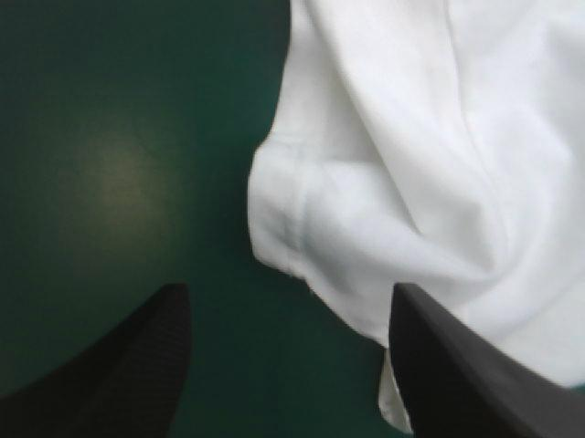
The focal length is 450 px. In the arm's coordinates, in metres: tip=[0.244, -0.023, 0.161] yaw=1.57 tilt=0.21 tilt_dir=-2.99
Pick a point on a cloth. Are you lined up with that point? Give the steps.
Cloth: pixel (419, 160)
Where the gripper would land: (297, 245)
Error right in the image ≈ 0.047 m
Error up in the image ≈ 0.035 m
Image right, in the arm's axes = (cos(yaw), sin(yaw)) = (cos(1.57), sin(1.57)) = (0.001, 1.000)
Image up, in the arm's axes = (-sin(yaw), cos(yaw)) = (-1.000, 0.001)
Move = error right · image right + error up · image up = 0.047 · (0.001, 1.000) + 0.035 · (-1.000, 0.001) = (-0.035, 0.047) m
New position = tip + move = (0.244, -0.023) + (-0.035, 0.047) = (0.209, 0.024) m
Length of the move = √((-0.035)² + 0.047²) = 0.059 m
Lined up (within 0.02 m)? 0.059 ≥ 0.02, so no
